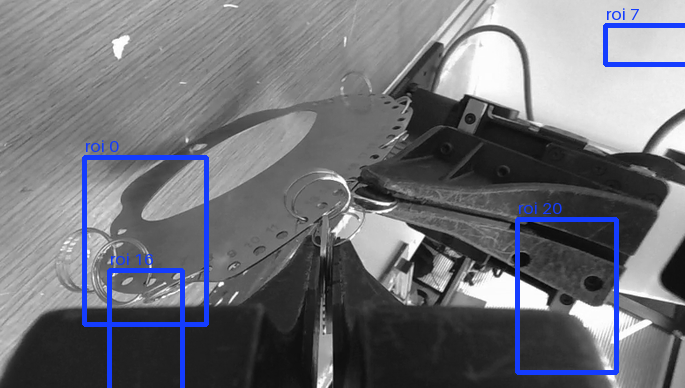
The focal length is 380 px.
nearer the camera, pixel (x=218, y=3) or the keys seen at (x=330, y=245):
The keys seen at (x=330, y=245)
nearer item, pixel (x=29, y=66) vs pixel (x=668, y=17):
Pixel (x=29, y=66)
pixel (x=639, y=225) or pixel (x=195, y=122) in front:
Pixel (x=639, y=225)
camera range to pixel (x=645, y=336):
348.4 cm
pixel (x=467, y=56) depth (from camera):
59.8 cm
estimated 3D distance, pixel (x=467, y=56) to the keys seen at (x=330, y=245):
56.3 cm
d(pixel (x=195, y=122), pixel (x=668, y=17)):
60.7 cm
